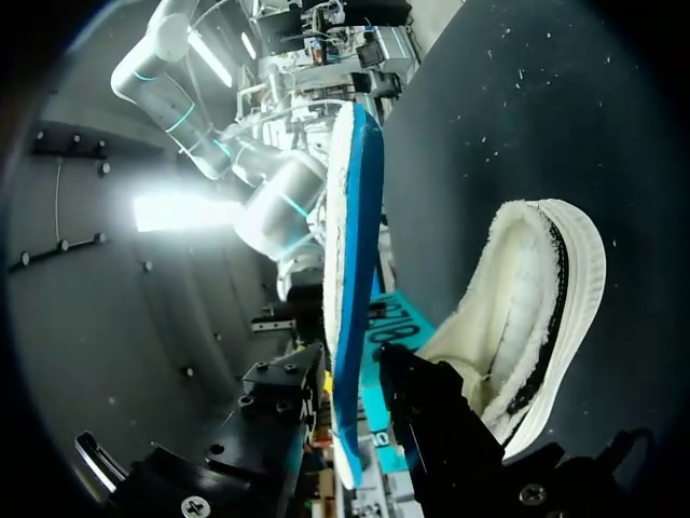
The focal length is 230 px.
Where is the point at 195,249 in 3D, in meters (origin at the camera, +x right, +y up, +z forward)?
(-2.350, 0.234, 2.846)

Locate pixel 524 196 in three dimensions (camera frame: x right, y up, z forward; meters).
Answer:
(0.128, 0.051, 0.128)

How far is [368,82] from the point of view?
1701 mm

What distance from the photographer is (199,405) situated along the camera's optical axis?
2139 millimetres

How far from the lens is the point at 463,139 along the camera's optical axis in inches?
7.28

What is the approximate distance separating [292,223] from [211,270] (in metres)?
3.628

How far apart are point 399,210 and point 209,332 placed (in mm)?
3474

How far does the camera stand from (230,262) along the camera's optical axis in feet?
12.603

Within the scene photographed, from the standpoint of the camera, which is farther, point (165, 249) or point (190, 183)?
point (190, 183)

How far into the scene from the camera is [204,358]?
8.445 feet

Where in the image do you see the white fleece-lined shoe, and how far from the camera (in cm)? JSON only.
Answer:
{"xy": [527, 313], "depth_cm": 9.1}

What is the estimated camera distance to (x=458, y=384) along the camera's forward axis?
7.3cm

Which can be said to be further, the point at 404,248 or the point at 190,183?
the point at 190,183

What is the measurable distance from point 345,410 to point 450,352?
0.309 feet

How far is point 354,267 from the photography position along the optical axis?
62 millimetres

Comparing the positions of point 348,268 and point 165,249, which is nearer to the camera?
point 348,268

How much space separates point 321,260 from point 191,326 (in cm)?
317.4

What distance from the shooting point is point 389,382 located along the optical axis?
0.273ft
